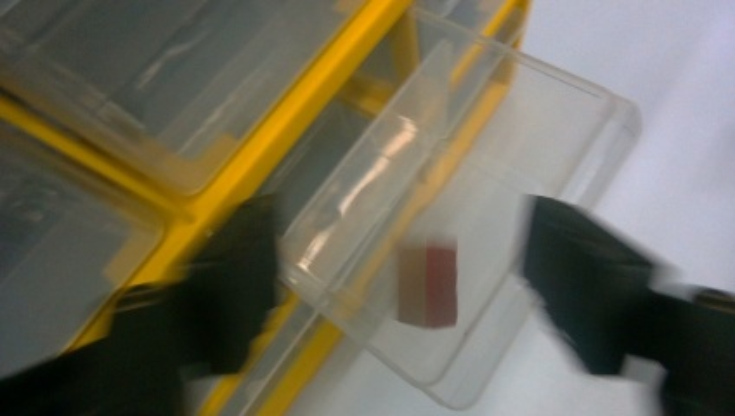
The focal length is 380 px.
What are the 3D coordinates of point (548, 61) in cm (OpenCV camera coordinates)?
(17.8, -14.5, 36.8)

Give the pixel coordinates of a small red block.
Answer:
[429,285]

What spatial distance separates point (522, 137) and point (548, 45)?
110 mm

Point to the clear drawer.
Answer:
(520, 130)

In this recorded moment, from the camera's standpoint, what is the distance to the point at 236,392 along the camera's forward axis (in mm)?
198

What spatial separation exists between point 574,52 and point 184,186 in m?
0.39

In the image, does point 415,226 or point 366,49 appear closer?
point 366,49

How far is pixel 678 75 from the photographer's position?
1.113 ft

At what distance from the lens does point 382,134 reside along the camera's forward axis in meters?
0.15

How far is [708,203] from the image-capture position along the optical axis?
0.30 m

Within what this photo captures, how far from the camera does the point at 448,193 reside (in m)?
0.34

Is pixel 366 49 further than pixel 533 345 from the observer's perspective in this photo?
No

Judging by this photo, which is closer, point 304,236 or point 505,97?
point 304,236

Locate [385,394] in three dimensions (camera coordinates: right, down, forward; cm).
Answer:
(1.4, 14.2, 28.6)

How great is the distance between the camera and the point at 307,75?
0.13 m

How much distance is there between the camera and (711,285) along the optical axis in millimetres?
275

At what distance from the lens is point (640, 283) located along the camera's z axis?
6.4 cm

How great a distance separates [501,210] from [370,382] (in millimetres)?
177

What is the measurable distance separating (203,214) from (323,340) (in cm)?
19.3
